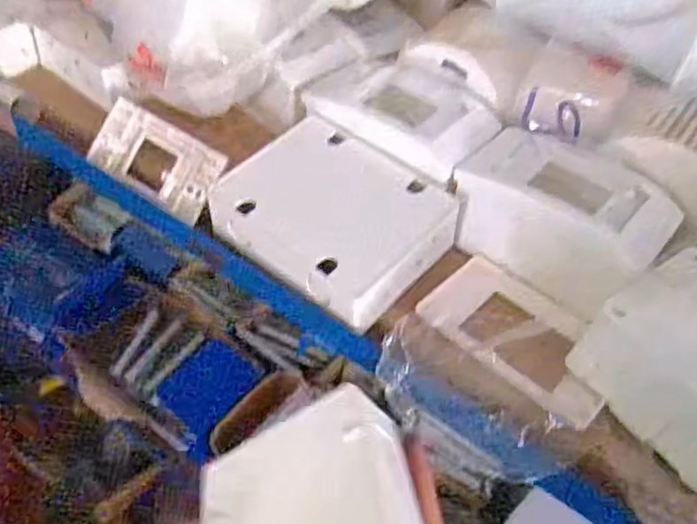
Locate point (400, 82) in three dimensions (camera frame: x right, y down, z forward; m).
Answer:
(0.038, -0.131, 0.461)

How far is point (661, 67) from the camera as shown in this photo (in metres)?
0.396

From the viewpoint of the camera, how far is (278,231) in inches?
16.41

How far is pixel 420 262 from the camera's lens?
1.327 feet

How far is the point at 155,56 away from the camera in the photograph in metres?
0.443

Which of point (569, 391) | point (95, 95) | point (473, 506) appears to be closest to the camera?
point (569, 391)

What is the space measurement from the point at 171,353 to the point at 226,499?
619mm

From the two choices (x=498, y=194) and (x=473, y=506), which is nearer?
(x=498, y=194)

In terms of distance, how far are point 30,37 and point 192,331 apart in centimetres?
50.0

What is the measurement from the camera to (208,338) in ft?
3.084

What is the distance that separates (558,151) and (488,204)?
5.8 cm

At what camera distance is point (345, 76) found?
0.467 m

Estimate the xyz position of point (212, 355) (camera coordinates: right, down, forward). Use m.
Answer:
(-0.199, 0.137, 0.924)

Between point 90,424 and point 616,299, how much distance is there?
2.295ft

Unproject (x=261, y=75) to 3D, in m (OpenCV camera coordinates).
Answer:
(-0.063, -0.135, 0.458)

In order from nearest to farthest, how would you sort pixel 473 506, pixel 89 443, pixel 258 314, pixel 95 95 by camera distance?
pixel 95 95
pixel 473 506
pixel 89 443
pixel 258 314

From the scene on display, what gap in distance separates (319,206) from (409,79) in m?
0.121

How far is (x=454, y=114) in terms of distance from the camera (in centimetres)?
43.8

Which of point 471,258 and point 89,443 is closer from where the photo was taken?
point 471,258

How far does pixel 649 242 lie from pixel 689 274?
1.15 inches

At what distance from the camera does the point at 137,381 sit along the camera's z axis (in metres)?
0.875

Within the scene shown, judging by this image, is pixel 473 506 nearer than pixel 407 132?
No

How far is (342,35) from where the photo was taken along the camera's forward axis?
505 mm
